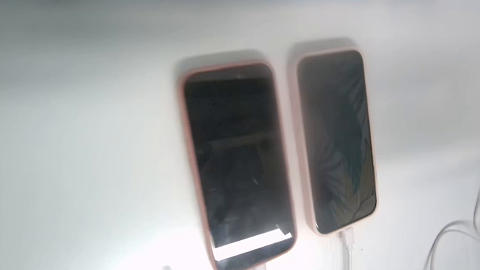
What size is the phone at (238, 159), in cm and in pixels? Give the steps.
True span ≈ 14.8 cm
Edge pixels: (224, 66), (254, 266)
Apparent span = √((254 − 224)² + (266 − 66)²) = 202 px
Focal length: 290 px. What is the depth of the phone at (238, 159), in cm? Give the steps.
Distance = focal length × true span / apparent span = 290 × 14.8 / 202 = 21.2 cm
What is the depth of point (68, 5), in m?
0.17
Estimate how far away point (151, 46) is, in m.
0.20
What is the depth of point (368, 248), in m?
0.29
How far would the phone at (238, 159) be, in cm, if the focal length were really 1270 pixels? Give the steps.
Distance = focal length × true span / apparent span = 1270 × 14.8 / 202 = 93.0 cm
